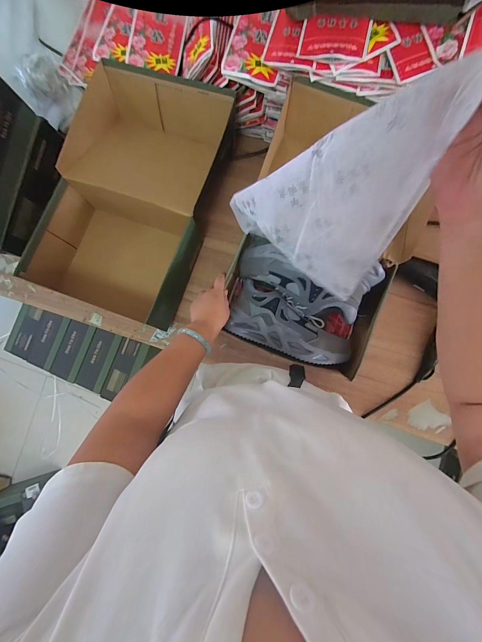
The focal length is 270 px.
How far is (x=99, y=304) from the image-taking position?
71.2 centimetres

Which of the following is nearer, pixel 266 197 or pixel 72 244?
pixel 266 197

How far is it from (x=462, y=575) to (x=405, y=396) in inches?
21.01

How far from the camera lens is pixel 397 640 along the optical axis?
12.9cm

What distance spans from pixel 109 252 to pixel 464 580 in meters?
0.803

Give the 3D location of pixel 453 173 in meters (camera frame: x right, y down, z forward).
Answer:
(0.165, -0.114, 0.210)

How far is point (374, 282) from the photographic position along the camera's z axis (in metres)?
0.528

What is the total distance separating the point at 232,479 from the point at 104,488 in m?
0.131

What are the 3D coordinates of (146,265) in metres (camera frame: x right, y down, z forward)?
(-0.255, -0.149, 0.730)

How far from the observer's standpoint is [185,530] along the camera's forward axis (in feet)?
0.568

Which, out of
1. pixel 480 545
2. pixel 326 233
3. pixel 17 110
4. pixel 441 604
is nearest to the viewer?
pixel 441 604

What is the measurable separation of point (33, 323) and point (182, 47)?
1240mm

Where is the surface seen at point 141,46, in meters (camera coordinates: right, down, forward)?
(-0.227, -0.627, 0.617)

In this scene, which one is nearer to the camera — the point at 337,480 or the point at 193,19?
the point at 337,480

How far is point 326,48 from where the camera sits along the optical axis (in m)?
0.476

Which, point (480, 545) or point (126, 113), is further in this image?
point (126, 113)

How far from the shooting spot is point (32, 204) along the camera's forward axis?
658 millimetres

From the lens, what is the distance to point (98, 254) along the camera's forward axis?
0.710 meters

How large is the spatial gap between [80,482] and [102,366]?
1.086 meters

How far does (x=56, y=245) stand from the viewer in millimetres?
656

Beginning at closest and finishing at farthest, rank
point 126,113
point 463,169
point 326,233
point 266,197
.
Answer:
point 463,169
point 326,233
point 266,197
point 126,113

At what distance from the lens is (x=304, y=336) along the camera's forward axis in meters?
0.546

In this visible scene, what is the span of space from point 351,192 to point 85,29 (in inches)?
37.00
